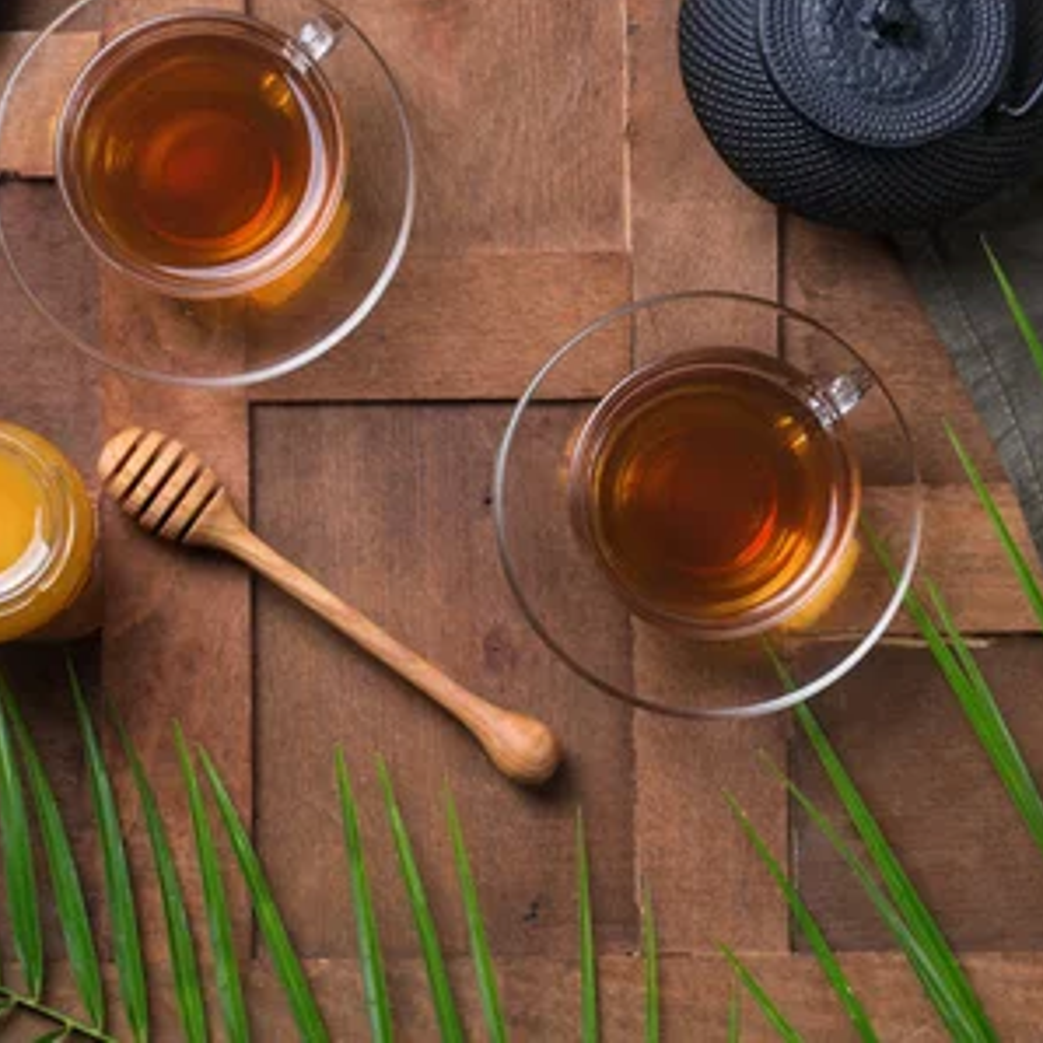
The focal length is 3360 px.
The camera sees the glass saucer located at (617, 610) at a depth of 101.9 cm.
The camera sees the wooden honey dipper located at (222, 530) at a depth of 102.1 cm.
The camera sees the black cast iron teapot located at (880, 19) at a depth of 96.1 cm.
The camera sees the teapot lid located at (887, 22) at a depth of 96.0 cm.
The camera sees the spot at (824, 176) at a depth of 98.3 cm.
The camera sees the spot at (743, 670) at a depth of 101.3 cm.
